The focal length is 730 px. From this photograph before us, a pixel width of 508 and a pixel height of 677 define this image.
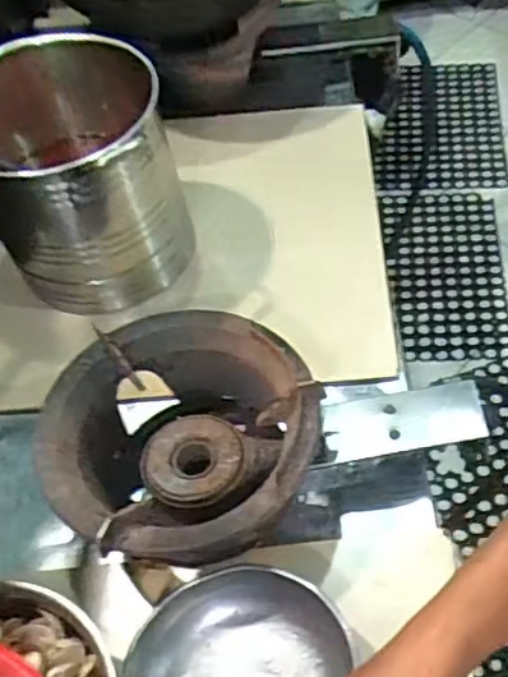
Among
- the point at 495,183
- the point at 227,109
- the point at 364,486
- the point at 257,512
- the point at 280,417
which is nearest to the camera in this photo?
the point at 257,512

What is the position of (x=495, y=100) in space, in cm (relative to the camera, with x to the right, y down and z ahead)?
(76.7, -73.7, 237.9)

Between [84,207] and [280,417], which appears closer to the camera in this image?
[280,417]

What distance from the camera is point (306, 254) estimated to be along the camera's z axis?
1392 mm

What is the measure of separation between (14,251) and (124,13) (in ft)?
1.334

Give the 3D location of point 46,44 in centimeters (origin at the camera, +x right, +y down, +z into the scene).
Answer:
(-26.5, -37.7, 110.2)

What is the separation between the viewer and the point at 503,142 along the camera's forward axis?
232.3 centimetres

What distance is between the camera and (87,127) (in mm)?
1201

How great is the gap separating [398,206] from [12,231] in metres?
1.378

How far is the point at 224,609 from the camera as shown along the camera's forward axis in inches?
30.52

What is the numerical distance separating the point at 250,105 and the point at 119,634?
3.334ft

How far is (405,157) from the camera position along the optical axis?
222.3cm

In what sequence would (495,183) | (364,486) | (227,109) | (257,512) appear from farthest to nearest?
(495,183)
(227,109)
(364,486)
(257,512)

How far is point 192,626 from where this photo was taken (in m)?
0.775

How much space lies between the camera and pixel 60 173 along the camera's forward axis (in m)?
0.972

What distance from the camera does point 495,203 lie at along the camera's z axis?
2.186m

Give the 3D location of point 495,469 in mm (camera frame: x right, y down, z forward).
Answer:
(536, 288, 1552)

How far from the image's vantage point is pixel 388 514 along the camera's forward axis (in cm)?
88.2

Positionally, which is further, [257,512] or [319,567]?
[319,567]

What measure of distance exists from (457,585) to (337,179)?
1.167 m

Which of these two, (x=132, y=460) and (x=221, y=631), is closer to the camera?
(x=221, y=631)

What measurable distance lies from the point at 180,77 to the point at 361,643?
1025 mm

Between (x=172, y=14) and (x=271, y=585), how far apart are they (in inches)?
34.56
